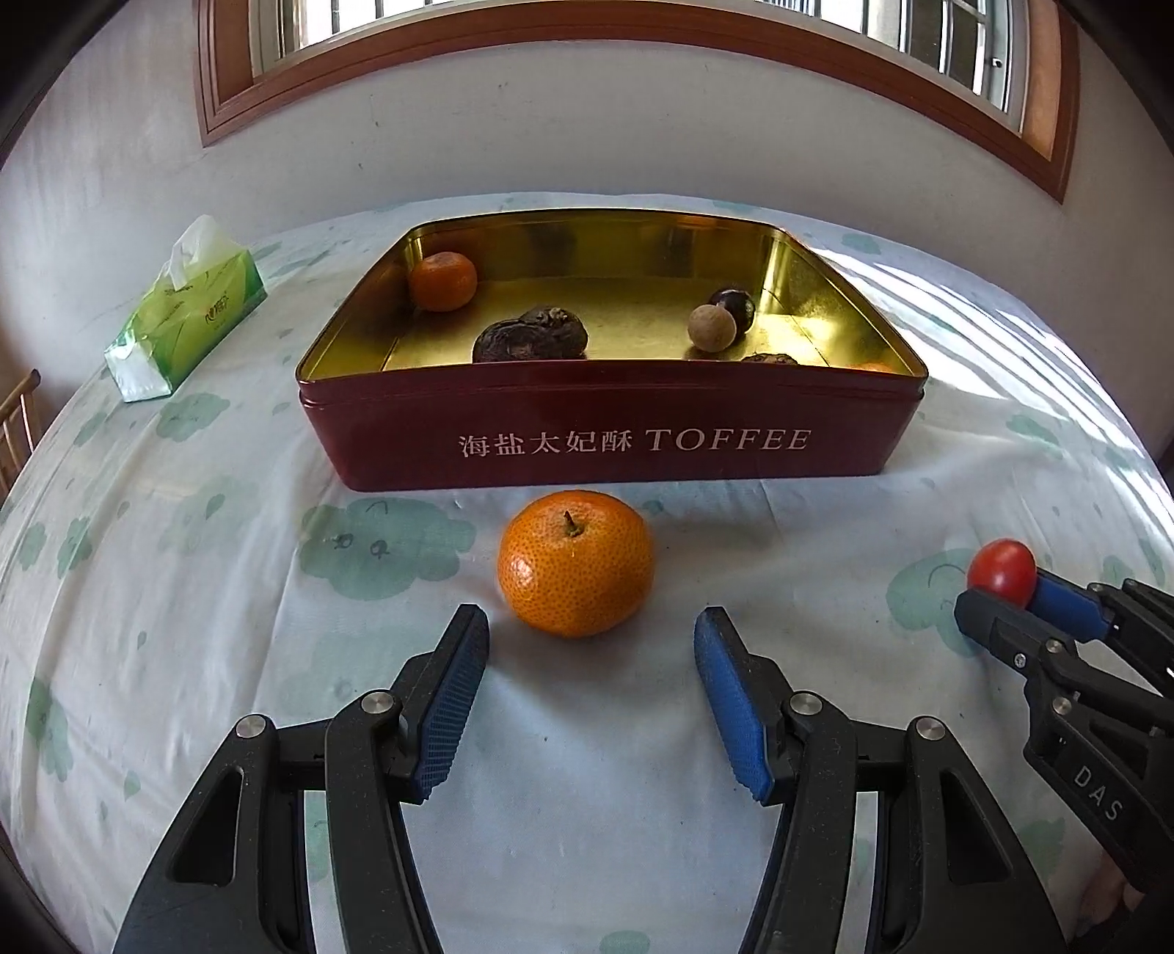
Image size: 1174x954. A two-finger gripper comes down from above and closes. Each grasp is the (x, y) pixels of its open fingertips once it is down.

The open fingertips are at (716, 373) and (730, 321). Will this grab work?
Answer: No

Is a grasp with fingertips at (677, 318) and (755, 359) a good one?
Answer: Yes

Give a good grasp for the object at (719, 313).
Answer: [[662, 333], [755, 349]]

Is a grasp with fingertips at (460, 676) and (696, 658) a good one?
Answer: No

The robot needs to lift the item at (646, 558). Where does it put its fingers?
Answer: [[467, 586], [684, 580]]

